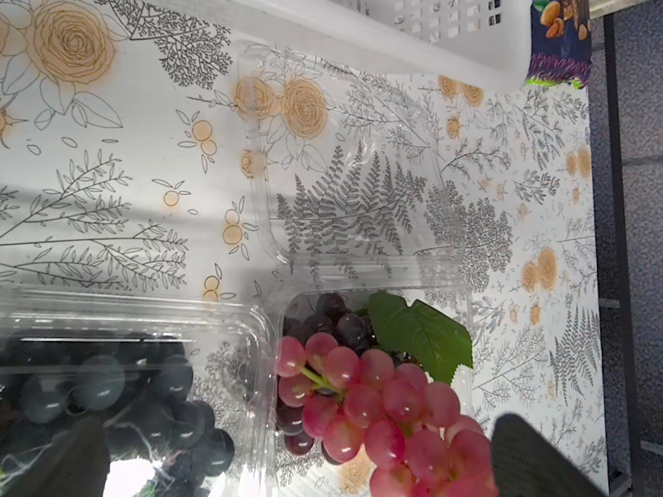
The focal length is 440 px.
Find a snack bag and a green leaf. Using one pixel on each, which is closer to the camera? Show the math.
Snack bag: pixel (561, 2), depth ≈ 46.1 cm
Green leaf: pixel (414, 329), depth ≈ 27.2 cm
Comparison: 27.2 < 46.1
Closer: green leaf
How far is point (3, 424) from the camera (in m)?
0.155
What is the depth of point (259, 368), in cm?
25.6
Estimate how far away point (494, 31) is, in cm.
29.1
